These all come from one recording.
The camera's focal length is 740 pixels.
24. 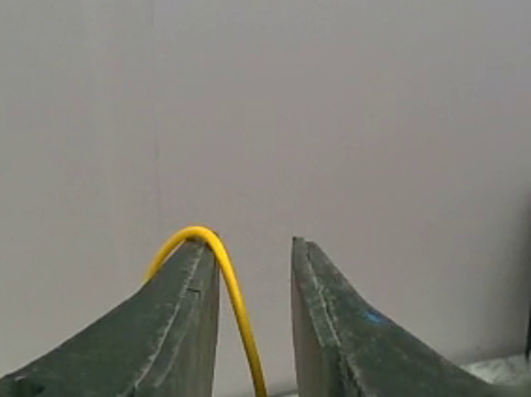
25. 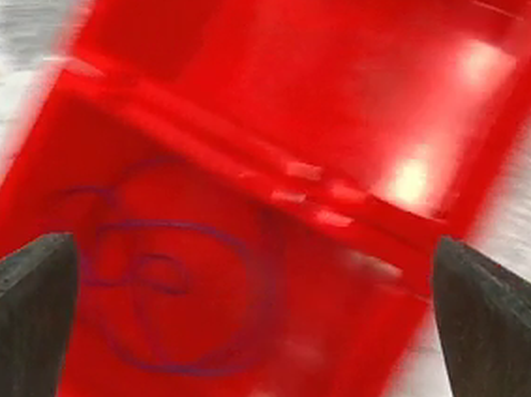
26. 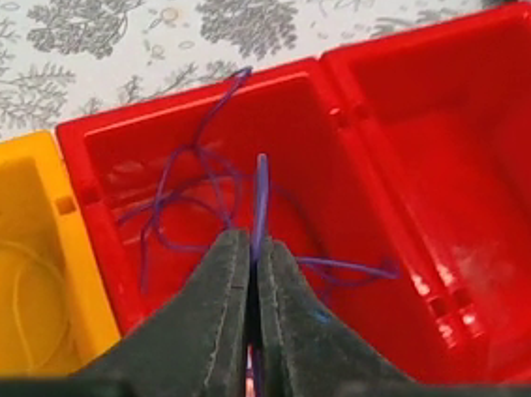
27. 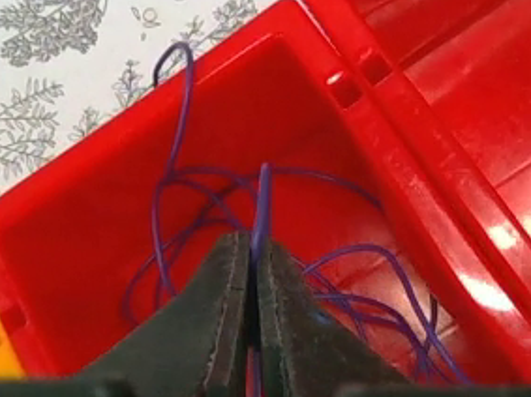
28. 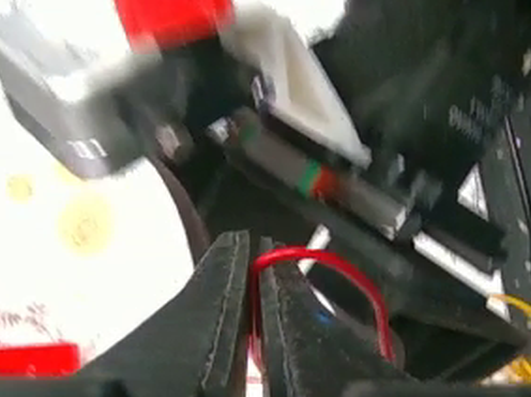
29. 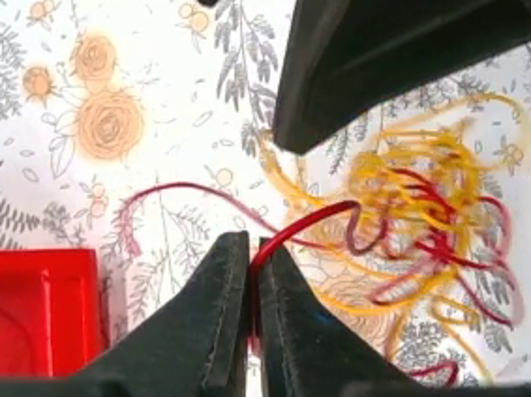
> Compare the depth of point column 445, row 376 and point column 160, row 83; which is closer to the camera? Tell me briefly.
It looks like point column 445, row 376 is nearer.
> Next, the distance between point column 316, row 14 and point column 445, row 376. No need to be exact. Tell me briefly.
approx 24 cm
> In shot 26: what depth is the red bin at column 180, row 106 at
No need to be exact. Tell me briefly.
I'd say 30 cm.
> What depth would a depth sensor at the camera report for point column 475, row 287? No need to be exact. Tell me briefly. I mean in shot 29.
35 cm.
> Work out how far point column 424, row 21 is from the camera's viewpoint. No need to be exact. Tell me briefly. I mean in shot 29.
It's roughly 17 cm from the lens.
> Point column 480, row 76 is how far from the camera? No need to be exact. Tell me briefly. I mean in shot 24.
Maybe 60 cm.
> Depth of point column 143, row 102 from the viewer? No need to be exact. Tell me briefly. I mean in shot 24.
The camera is 54 cm from point column 143, row 102.
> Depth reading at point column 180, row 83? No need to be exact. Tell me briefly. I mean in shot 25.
Estimated at 36 cm.
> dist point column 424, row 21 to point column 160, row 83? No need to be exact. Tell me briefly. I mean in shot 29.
They're about 26 cm apart.
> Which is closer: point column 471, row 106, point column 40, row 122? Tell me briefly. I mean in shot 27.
Point column 471, row 106 is closest.
